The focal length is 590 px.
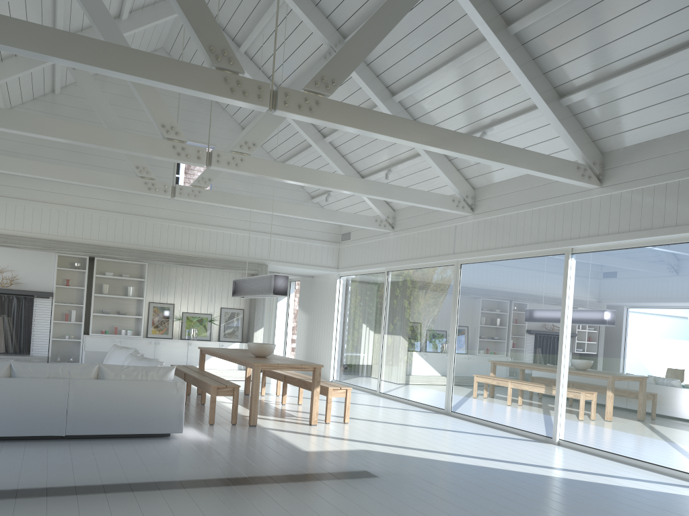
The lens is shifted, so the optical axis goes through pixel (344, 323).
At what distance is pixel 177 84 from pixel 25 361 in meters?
7.29

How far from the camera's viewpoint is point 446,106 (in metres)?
7.83

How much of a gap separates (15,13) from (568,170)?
6.83 meters

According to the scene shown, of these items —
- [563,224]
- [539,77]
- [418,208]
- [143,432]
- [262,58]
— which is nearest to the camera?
[143,432]

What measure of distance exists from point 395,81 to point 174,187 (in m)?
3.76

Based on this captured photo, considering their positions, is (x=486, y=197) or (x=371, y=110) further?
(x=486, y=197)

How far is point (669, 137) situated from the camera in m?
6.13

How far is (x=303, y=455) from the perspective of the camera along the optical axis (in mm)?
5670

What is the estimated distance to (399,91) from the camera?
8164mm

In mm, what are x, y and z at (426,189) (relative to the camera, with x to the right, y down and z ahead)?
(1347, -2209, 9772)

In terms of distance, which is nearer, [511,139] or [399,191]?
[511,139]

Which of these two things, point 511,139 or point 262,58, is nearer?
point 511,139

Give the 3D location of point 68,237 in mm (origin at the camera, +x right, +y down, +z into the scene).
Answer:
(-4961, -1538, 10653)

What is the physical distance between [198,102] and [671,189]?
8831mm

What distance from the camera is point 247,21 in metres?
8.96

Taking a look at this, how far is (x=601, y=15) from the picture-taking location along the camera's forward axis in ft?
18.1

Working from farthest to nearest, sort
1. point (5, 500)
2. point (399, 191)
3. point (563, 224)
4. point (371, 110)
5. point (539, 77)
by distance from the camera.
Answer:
1. point (399, 191)
2. point (563, 224)
3. point (539, 77)
4. point (371, 110)
5. point (5, 500)

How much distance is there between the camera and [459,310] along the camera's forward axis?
9.13m

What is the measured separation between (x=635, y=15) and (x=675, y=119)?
3.90ft

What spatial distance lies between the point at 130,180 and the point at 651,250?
7.14 meters

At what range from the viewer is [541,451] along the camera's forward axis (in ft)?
22.2

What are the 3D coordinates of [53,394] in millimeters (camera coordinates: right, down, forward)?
(-2708, 662, 5520)

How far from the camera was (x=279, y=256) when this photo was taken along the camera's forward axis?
1246cm
